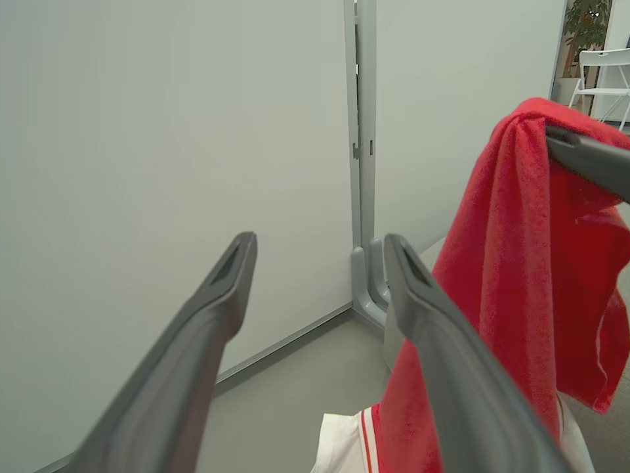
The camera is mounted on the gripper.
At what distance from the camera does point <305, 257> appear? Answer in a sentence.
=> The camera is 77.4 centimetres from point <305, 257>.
From the camera, how far is point <357, 318>? Tell me briefly.
=> 95.6 centimetres, roughly.
Does point <302, 179> or point <432, 223> sit farther from the camera? Answer in a sentence.
=> Point <432, 223> is deeper.
distance camera point <281, 72>
Answer in a sentence.
=> It's 59.9 centimetres away.
